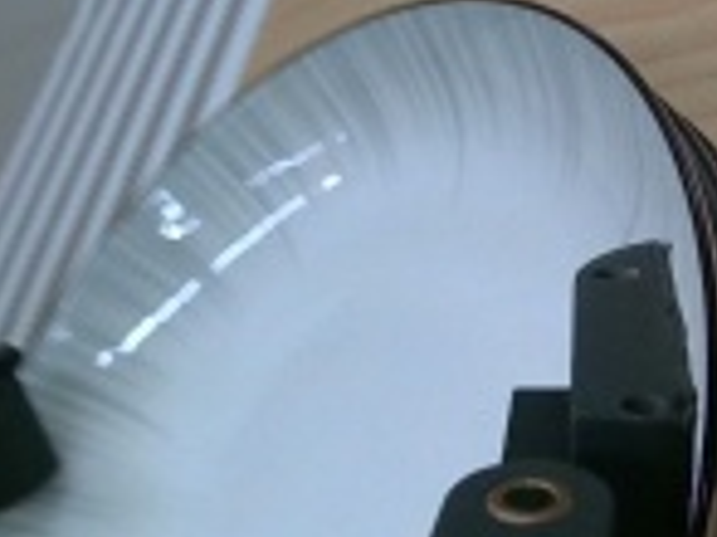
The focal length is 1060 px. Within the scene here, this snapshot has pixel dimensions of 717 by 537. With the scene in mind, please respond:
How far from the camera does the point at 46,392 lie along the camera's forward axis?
23.7 cm

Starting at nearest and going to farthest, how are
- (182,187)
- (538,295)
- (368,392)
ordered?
(538,295)
(368,392)
(182,187)

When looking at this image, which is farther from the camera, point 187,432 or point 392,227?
point 187,432

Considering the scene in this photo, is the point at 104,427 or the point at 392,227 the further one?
the point at 104,427

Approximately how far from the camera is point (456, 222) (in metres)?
0.197

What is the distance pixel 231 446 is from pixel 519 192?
0.081 meters

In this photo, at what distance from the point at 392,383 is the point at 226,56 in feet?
0.628

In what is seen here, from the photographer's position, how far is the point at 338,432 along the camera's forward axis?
0.206m

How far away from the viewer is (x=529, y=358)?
18.0 cm

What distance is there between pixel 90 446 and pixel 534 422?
6.38 inches

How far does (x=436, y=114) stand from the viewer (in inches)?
7.80

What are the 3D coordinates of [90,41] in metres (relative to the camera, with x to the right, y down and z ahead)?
(-0.105, -0.092, 0.468)

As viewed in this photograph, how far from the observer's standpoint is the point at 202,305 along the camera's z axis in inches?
9.07

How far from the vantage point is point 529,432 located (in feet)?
0.283

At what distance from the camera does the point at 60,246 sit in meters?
0.390

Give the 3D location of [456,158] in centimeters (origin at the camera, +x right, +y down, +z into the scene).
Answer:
(1.8, -2.0, 19.7)

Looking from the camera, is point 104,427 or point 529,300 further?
point 104,427

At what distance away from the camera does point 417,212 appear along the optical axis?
0.204 metres

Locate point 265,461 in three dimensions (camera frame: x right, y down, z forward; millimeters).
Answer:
(-17, 38, 216)

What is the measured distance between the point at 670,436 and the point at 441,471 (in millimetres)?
114

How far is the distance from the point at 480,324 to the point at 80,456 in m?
0.092

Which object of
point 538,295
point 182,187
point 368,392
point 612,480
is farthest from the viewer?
point 182,187
